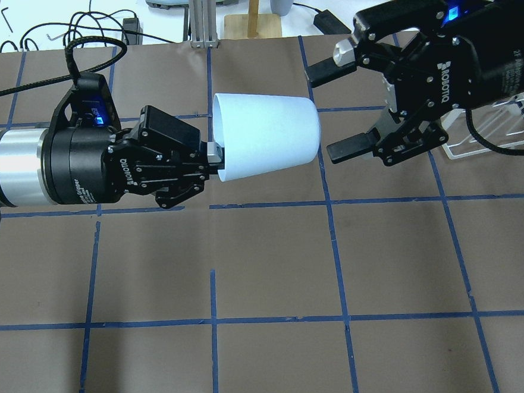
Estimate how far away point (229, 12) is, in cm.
122.1
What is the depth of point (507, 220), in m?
0.834
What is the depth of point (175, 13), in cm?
123.1
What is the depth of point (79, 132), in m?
0.385
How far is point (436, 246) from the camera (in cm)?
82.6
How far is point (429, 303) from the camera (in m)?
0.776
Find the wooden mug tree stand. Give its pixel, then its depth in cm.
(254, 24), 114.6 cm
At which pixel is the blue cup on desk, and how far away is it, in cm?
(280, 8), 117.9 cm
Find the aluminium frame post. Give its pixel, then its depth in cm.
(203, 13), 97.3 cm
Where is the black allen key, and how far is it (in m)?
(4, 16), 1.281 m
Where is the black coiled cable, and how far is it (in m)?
(82, 20), 1.220 m
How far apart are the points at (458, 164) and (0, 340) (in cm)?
100.7
